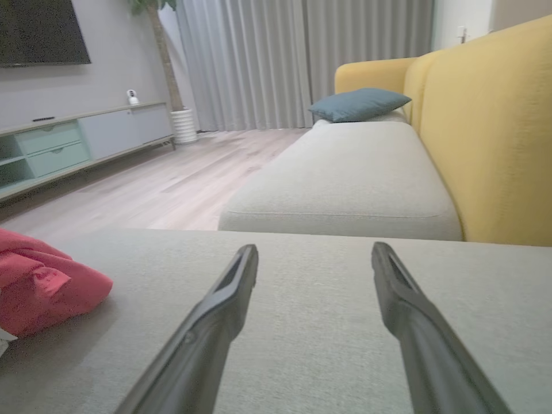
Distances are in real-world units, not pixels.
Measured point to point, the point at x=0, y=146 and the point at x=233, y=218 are 207.8 cm apart.
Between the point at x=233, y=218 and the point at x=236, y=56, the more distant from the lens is the point at x=236, y=56.
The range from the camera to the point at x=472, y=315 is 24.2 cm.
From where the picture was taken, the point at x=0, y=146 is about 192.9 cm away.
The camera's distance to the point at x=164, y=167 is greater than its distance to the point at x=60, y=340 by 229.1 cm.
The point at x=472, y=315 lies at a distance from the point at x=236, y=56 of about 408.3 cm.
